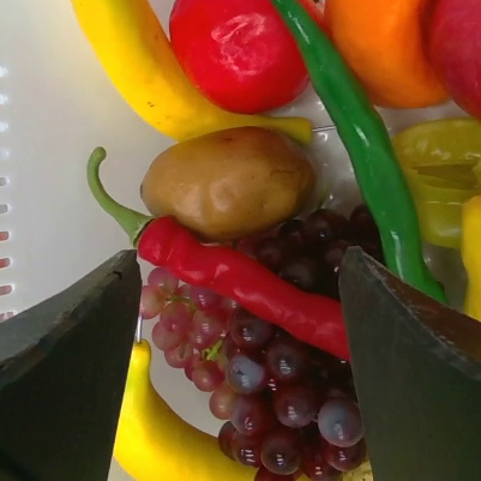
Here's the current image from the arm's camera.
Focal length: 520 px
Operator: Give the pixel coordinates of a brown potato.
Robot: (227,181)
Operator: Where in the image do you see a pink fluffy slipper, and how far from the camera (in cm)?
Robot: Not in frame.
Operator: Locate a banana and estimate the distance from the camera (cm).
Robot: (120,19), 23.2 cm
Operator: What distance separates the red tomato near (239,31) from the camera (cm)?
Robot: Approximately 24.0 cm.
